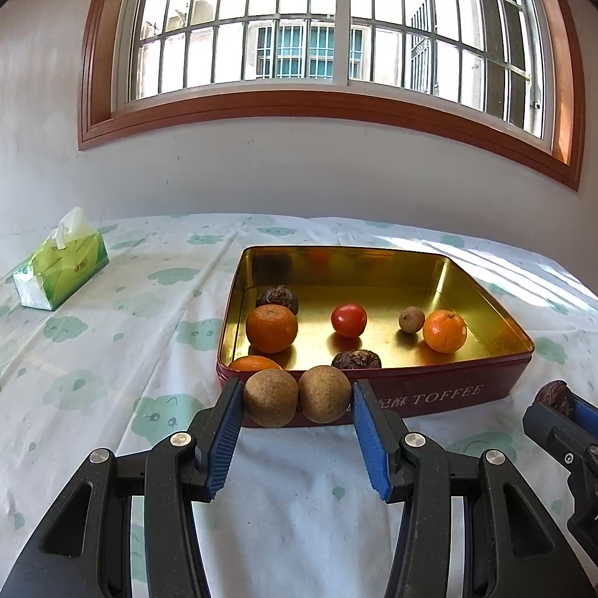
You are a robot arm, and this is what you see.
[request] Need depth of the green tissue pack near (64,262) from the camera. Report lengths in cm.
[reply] 27.0 cm.
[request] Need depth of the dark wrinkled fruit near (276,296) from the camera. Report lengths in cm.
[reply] 25.2 cm.
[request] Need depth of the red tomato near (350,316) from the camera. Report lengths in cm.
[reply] 23.4 cm.
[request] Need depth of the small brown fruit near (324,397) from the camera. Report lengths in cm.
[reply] 11.0 cm.
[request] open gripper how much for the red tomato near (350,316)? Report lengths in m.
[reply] 0.031 m.
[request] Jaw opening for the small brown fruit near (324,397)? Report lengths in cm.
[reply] 2.1 cm.
